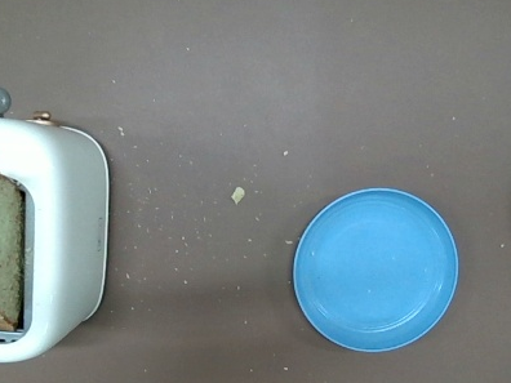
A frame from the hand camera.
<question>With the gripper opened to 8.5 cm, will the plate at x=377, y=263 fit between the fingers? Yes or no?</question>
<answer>No</answer>
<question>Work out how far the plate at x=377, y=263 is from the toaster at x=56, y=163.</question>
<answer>38.1 cm</answer>
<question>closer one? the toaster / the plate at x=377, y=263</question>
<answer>The toaster</answer>
